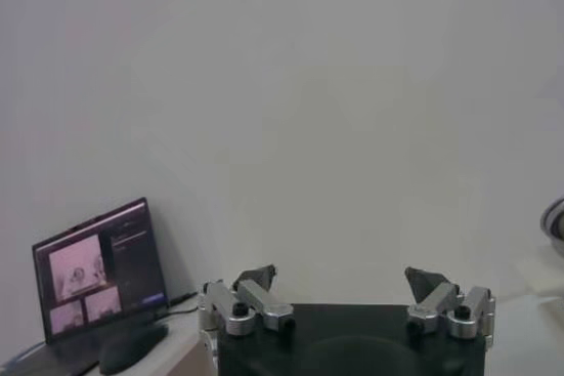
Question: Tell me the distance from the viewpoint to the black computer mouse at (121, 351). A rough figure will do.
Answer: 0.47 m

